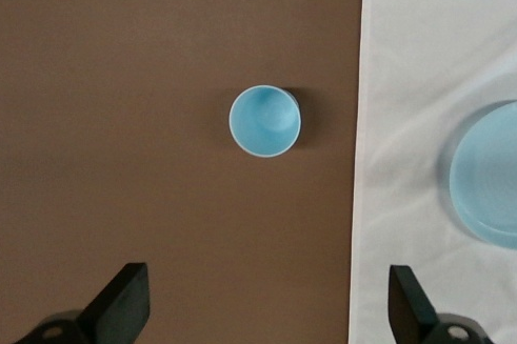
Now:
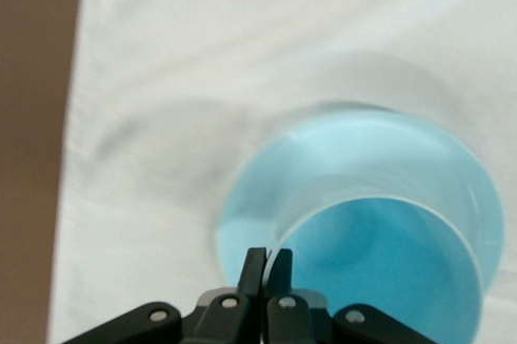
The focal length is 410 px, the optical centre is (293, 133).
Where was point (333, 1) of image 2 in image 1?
[483, 52]
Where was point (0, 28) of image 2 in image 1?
[314, 104]
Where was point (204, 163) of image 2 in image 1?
[428, 152]
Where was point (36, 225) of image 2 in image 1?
[336, 208]
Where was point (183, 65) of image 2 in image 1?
[410, 102]
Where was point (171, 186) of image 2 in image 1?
[411, 169]
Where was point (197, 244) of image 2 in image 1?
[430, 201]
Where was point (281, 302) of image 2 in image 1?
on the gripper
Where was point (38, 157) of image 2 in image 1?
[336, 168]
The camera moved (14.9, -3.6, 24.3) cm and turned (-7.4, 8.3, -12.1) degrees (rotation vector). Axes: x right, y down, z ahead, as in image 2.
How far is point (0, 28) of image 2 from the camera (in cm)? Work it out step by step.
Match in image 1: (314, 104)
Lens distortion: small
Corrected for the turn = (314, 104) rotated by (7.4, -8.3, 12.1) degrees = (266, 49)
Parallax in x = 266 - 0 = 266 px
Pixels from centre = 266 - 293 = -27 px
Depth = (focal length * move right - pixels from centre * move ahead) / parallax = (410 * 14.9 - (-27) * 24.3) / 266 = (6109 - (-656.1)) / 266 = 6765.1 / 266 = 25.4 cm
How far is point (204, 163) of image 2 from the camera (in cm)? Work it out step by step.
Match in image 1: (428, 152)
Lens distortion: small
Corrected for the turn = (428, 152) rotated by (7.4, -8.3, 12.1) degrees = (364, 120)
Parallax in x = 364 - 204 = 160 px
Pixels from centre = 364 - 293 = 71 px
Depth = (focal length * move right - pixels from centre * move ahead) / parallax = (410 * 14.9 - 71 * 24.3) / 160 = (6109 - 1725.3) / 160 = 4383.7 / 160 = 27.4 cm
